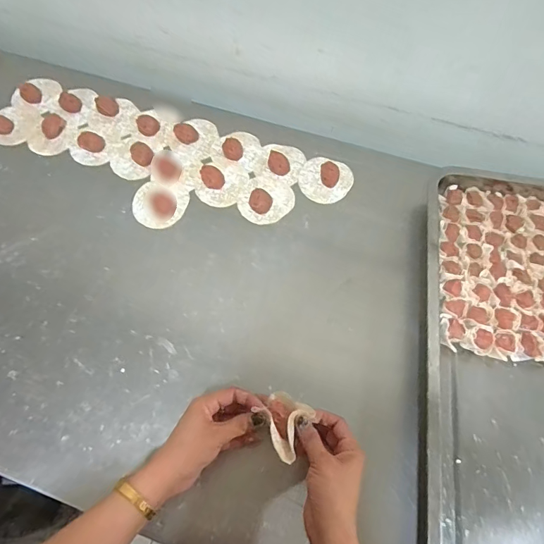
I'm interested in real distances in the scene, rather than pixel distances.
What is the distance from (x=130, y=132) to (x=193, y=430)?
1.611 ft

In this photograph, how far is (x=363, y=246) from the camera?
1.919 ft

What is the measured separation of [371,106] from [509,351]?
421 mm

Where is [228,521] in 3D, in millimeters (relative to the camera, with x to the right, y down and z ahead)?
(-47, 273, 447)

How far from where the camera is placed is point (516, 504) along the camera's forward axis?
0.449 metres

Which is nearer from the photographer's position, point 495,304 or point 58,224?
point 495,304

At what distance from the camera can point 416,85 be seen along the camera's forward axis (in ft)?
2.056

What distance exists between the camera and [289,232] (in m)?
0.597

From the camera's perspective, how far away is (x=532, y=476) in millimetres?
466

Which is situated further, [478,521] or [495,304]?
[495,304]

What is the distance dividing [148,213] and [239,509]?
1.351 feet

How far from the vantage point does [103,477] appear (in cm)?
46.1

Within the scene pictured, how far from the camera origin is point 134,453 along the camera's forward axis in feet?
1.552

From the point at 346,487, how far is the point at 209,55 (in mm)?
691

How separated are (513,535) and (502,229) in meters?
0.368

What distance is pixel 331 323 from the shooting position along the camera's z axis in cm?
54.6

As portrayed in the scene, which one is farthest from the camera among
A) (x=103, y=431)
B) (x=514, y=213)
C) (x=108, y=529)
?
(x=514, y=213)

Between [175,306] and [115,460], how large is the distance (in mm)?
196

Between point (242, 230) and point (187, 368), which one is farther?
point (242, 230)

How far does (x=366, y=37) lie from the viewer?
0.621 m

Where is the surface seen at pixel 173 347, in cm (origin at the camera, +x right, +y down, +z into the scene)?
(-12.7, 9.7, 52.8)

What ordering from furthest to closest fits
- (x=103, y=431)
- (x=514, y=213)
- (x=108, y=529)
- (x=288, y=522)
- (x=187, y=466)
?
(x=514, y=213)
(x=103, y=431)
(x=288, y=522)
(x=187, y=466)
(x=108, y=529)

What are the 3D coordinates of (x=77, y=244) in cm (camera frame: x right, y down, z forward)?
(-28.4, -4.0, 59.9)
